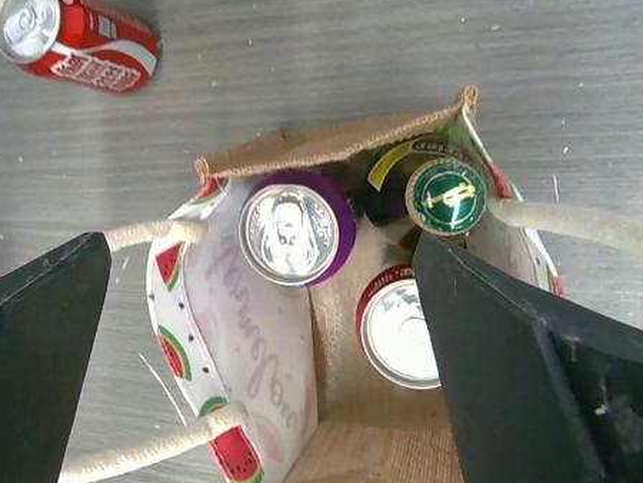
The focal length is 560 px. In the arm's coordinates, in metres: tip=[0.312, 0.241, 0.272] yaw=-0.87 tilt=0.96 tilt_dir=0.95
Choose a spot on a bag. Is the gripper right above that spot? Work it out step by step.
Bag: at (270, 367)
Spot straight below the gripper: (369, 225)
Gap right in the image ~ -0.064 m
Gap up in the image ~ -0.088 m
Image right, in the arm's axes = (cos(yaw), sin(yaw)) = (cos(-0.87), sin(-0.87)) = (0.645, -0.764)
Image up, in the arm's axes = (-sin(yaw), cos(yaw)) = (0.764, 0.645)
Move = gap right * image right + gap up * image up = -0.064 * (0.645, -0.764) + (-0.088) * (0.764, 0.645) = (-0.109, -0.008) m
Goal = tip + move = (0.312, 0.241) + (-0.109, -0.008) = (0.203, 0.233) m
Length of the move = sqrt((-0.109)**2 + (-0.008)**2) = 0.109 m
Lined up (within 0.02 m)? 0.109 >= 0.02, so no
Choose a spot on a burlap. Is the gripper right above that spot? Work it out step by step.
Burlap: at (382, 449)
Spot straight below the gripper: (369, 225)
Gap right in the image ~ 0.007 m
Gap up in the image ~ -0.119 m
Image right, in the arm's axes = (cos(yaw), sin(yaw)) = (cos(-0.87), sin(-0.87)) = (0.645, -0.764)
Image up, in the arm's axes = (-sin(yaw), cos(yaw)) = (0.764, 0.645)
Move = gap right * image right + gap up * image up = 0.007 * (0.645, -0.764) + (-0.119) * (0.764, 0.645) = (-0.086, -0.082) m
Goal = tip + move = (0.312, 0.241) + (-0.086, -0.082) = (0.226, 0.159) m
Length of the move = sqrt((-0.086)**2 + (-0.082)**2) = 0.119 m
Lined up (within 0.02 m)? 0.119 >= 0.02, so no
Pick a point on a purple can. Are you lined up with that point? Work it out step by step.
Purple can: at (296, 216)
Spot straight below the gripper: (369, 225)
Gap right in the image ~ -0.033 m
Gap up in the image ~ 0.006 m
Image right, in the arm's axes = (cos(yaw), sin(yaw)) = (cos(-0.87), sin(-0.87)) = (0.645, -0.764)
Image up, in the arm's axes = (-sin(yaw), cos(yaw)) = (0.764, 0.645)
Move = gap right * image right + gap up * image up = -0.033 * (0.645, -0.764) + 0.006 * (0.764, 0.645) = (-0.017, 0.029) m
Goal = tip + move = (0.312, 0.241) + (-0.017, 0.029) = (0.295, 0.270) m
Length of the move = sqrt((-0.017)**2 + 0.029**2) = 0.034 m
Lined up (within 0.02 m)? 0.034 >= 0.02, so no
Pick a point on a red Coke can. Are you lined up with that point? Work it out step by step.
Red Coke can: at (55, 30)
Spot straight below the gripper: (369, 225)
Gap right in the image ~ -0.186 m
Gap up in the image ~ 0.118 m
Image right, in the arm's axes = (cos(yaw), sin(yaw)) = (cos(-0.87), sin(-0.87)) = (0.645, -0.764)
Image up, in the arm's axes = (-sin(yaw), cos(yaw)) = (0.764, 0.645)
Move = gap right * image right + gap up * image up = -0.186 * (0.645, -0.764) + 0.118 * (0.764, 0.645) = (-0.030, 0.218) m
Goal = tip + move = (0.312, 0.241) + (-0.030, 0.218) = (0.282, 0.459) m
Length of the move = sqrt((-0.030)**2 + 0.218**2) = 0.220 m
Lined up (within 0.02 m)? 0.220 >= 0.02, so no
